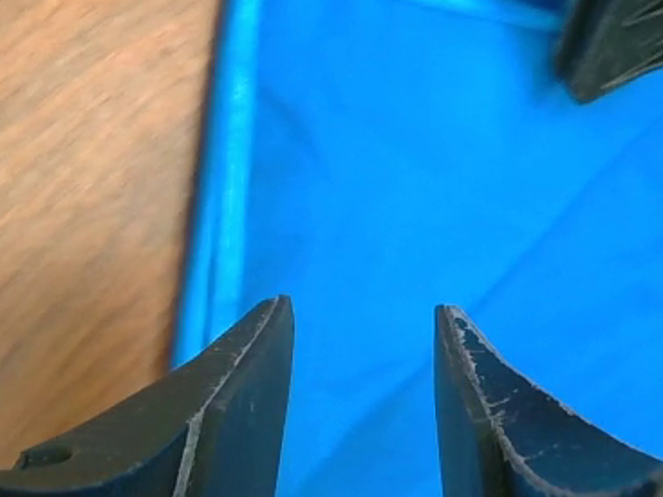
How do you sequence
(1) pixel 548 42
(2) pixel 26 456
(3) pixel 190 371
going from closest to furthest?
(2) pixel 26 456, (3) pixel 190 371, (1) pixel 548 42

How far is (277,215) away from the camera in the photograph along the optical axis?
0.240 meters

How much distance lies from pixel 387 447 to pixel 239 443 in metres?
0.164

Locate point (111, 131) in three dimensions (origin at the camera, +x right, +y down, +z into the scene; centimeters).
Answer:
(-6.7, -3.6, 22.2)

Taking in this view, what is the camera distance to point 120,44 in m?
0.223

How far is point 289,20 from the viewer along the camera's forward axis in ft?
0.794

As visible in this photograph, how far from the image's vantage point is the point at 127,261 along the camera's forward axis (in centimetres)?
22.3

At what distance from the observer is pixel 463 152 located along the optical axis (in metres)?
0.270

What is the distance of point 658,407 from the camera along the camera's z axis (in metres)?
0.309

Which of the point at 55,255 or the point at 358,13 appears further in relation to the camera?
the point at 358,13

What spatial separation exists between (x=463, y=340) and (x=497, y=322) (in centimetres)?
16.4

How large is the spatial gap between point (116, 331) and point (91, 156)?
54 mm

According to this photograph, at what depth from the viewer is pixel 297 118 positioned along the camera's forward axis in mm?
243

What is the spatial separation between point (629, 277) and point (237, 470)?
0.252m

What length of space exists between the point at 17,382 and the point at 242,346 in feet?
0.406

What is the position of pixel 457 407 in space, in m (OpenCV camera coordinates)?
(0.017, 0.021, 0.092)

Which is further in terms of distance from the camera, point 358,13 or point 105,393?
point 358,13

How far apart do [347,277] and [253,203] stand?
1.67 inches

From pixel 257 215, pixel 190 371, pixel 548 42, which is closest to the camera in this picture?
pixel 190 371

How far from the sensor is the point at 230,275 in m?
0.233

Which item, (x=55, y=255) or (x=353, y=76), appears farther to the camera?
(x=353, y=76)

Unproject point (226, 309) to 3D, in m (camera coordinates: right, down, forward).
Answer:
(-0.033, 0.019, 0.231)

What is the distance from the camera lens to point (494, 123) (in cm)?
27.6
